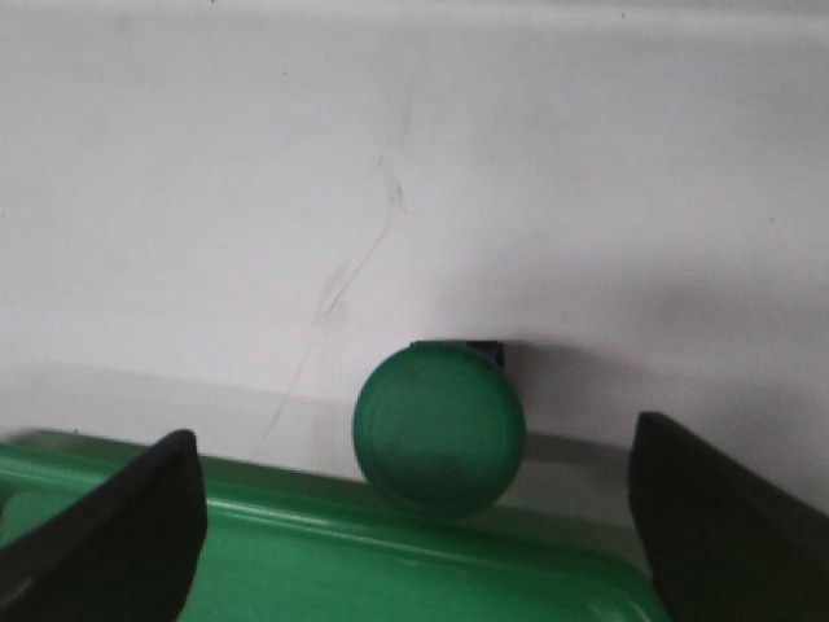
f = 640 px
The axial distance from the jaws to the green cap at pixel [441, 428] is 25 mm.
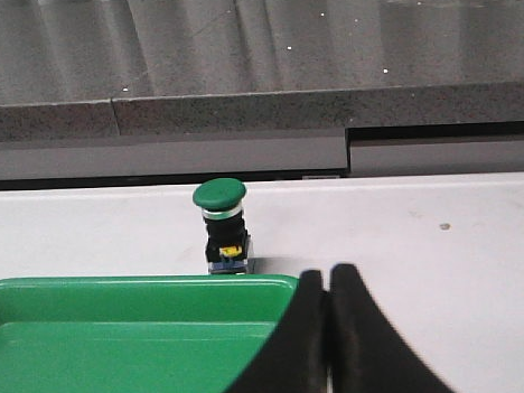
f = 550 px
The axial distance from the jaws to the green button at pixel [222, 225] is 253 mm.
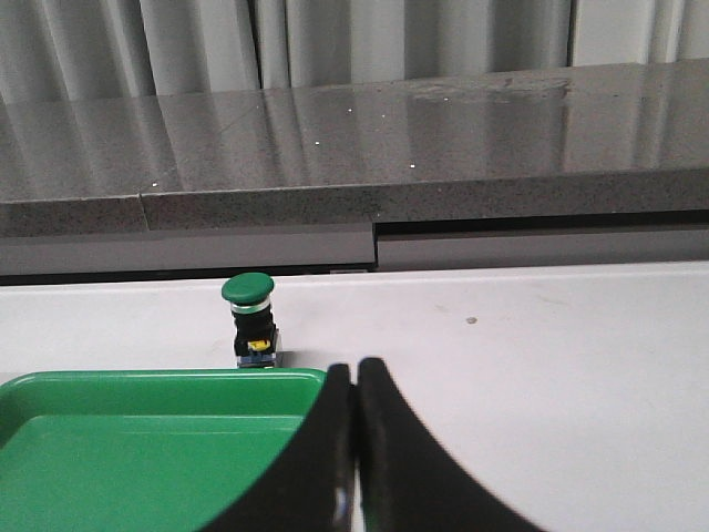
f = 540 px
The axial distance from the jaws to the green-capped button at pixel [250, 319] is 252 mm.
